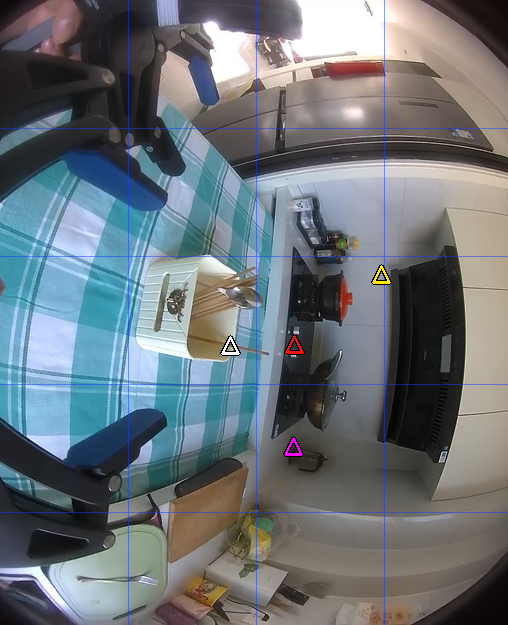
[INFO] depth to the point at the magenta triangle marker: 106.9 centimeters.
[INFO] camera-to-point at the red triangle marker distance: 94.8 centimeters.
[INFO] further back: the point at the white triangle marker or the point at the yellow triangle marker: The point at the yellow triangle marker.
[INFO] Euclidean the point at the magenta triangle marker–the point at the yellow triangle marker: 104.1 centimeters.
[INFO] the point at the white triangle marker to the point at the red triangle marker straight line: 57.8 centimeters.
